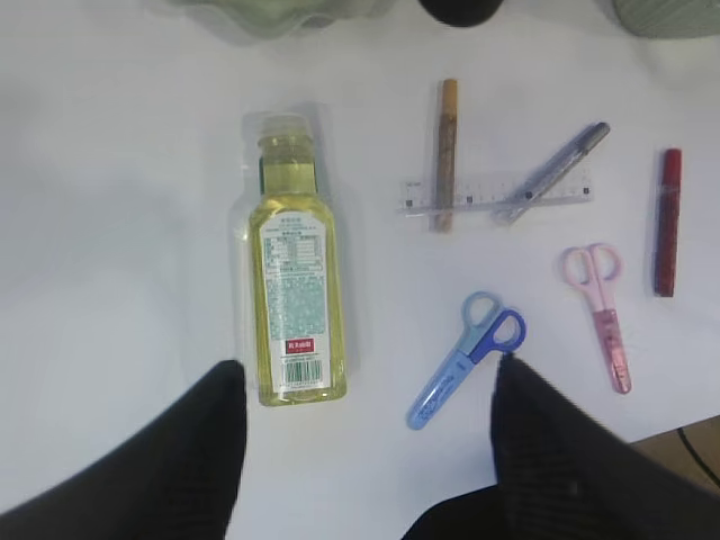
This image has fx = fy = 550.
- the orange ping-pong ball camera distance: Can't see any orange ping-pong ball
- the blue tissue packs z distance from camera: Not in view
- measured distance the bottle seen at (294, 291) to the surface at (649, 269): 30.6 cm
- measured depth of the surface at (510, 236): 45.5 cm
